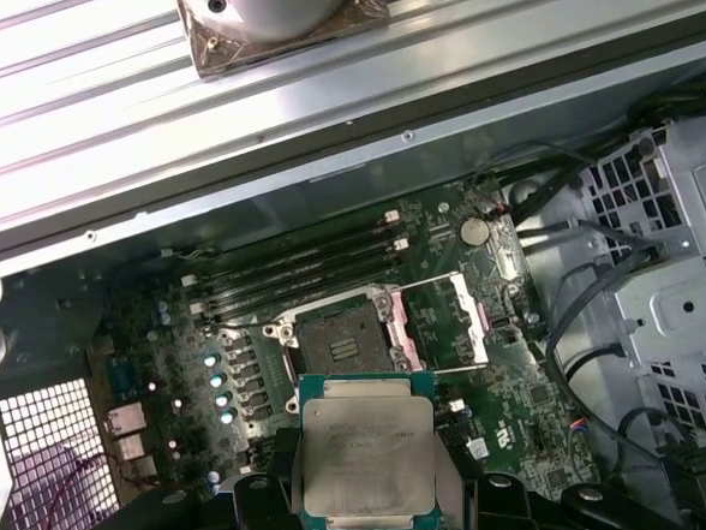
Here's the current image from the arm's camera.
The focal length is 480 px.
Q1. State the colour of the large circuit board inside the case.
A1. The circuit board is green.

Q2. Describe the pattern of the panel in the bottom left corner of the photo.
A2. It has a grid of small holes, like a mesh.

Q3. Compute the depth of the spot at (72,438) in camera coordinates.
A3. 27.0 centimeters

Q4. Any idea how far the spot at pixel (452,320) is from the spot at (150,200)?
A4. 22.1 centimeters

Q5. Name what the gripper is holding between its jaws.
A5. a computer processor

Q6. distance from camera to the spot at pixel (452,320)?
A6. 34.0 centimeters

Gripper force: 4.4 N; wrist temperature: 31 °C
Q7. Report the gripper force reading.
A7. 4.4 N

